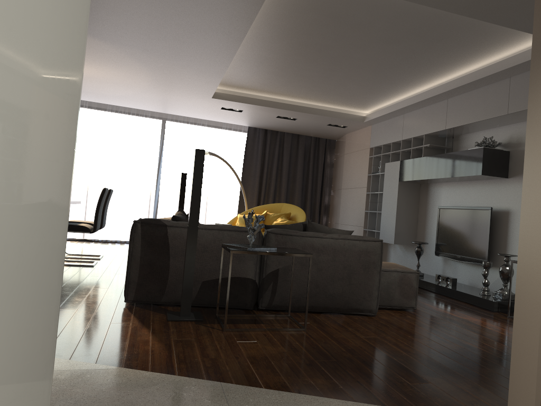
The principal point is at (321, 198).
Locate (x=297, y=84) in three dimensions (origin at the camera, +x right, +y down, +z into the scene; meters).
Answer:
(-0.34, -1.64, 6.67)

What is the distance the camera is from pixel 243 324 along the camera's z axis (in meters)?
3.44

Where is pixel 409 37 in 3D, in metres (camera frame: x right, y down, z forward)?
(0.88, -1.61, 4.65)

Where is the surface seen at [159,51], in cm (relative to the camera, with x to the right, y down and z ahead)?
(-178, -162, 511)

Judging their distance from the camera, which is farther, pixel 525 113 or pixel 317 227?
pixel 525 113

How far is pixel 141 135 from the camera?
29.5ft

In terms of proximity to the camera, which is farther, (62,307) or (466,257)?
(466,257)

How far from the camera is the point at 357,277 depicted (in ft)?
13.2

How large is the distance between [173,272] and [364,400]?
2.12 meters

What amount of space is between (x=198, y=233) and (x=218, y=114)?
4.98 m

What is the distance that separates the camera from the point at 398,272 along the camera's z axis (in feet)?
14.5

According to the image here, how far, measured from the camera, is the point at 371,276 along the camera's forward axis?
4.05 m

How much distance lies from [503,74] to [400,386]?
12.3 feet

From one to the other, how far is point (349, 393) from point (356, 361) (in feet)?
1.66

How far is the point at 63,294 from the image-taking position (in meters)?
3.95

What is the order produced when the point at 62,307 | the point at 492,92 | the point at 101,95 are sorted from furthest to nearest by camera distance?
the point at 101,95, the point at 492,92, the point at 62,307

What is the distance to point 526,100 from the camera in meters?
4.76

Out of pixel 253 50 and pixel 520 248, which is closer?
pixel 520 248

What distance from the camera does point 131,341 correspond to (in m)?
2.79

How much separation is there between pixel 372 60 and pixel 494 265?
2819mm

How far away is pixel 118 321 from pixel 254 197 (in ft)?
20.8

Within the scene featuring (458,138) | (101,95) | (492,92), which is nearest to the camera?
(492,92)

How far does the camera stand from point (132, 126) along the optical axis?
886cm
